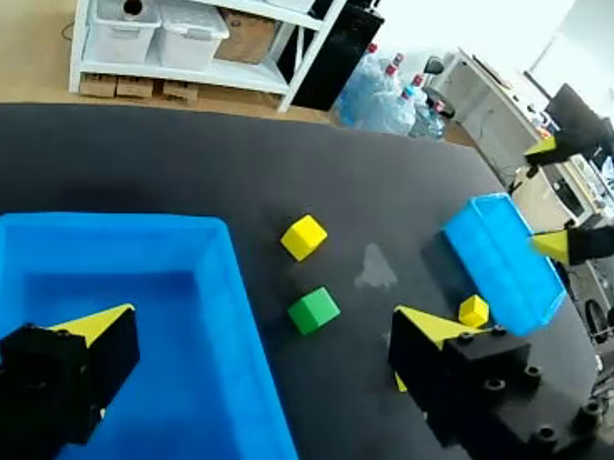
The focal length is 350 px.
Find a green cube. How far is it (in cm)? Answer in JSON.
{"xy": [316, 309], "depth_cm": 29.4}
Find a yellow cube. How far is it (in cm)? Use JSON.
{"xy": [304, 235], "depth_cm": 34.8}
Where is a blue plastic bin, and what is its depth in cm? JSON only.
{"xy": [519, 284], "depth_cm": 37.6}
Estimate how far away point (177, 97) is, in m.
1.623
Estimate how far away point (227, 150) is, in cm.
42.5
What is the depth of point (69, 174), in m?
0.313
